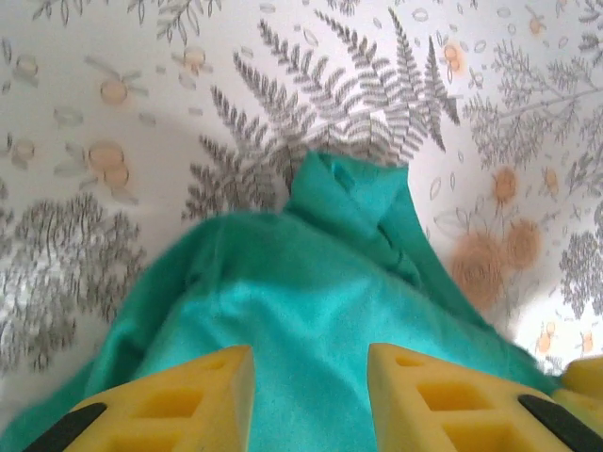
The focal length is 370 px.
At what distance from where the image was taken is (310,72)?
16.7 cm

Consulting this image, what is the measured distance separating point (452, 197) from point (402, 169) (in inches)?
1.83

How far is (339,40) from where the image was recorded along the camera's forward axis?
17.3 centimetres

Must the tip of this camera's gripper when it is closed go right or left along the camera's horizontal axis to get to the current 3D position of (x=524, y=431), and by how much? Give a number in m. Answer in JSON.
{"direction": "right", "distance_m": 0.031}

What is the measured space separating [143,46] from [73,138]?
0.04m

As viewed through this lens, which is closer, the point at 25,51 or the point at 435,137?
the point at 25,51

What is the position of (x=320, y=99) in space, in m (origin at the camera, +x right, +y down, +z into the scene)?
(0.007, -0.059, 0.169)

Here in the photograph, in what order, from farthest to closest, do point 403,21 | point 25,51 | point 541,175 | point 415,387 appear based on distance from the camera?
point 541,175 → point 403,21 → point 25,51 → point 415,387

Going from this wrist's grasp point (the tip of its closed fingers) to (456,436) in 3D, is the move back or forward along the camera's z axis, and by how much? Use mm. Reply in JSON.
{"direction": "back", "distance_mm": 37}

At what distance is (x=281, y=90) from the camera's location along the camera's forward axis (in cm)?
16.1

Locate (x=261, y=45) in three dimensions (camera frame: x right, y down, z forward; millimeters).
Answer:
(-19, -78, 157)

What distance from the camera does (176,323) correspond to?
5.08 inches

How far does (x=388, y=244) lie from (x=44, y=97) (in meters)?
0.15

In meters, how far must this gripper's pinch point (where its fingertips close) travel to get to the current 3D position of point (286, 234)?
0.06

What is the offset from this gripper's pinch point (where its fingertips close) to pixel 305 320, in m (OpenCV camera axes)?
(-0.001, 0.000, 0.042)

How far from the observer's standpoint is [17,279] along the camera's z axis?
12.1cm

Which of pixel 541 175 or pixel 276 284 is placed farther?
pixel 541 175

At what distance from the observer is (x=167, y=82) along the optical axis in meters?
0.14

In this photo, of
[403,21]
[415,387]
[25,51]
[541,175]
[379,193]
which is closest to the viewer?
[415,387]

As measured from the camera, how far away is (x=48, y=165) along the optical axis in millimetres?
125

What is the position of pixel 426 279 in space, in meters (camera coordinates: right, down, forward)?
(0.061, 0.026, 0.184)

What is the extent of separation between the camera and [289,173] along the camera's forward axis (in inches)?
6.38

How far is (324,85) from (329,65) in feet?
0.03

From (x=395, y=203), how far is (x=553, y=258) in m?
0.14

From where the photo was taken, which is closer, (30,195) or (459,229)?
(30,195)

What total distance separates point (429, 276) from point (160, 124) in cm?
14.2

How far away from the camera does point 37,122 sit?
124 mm
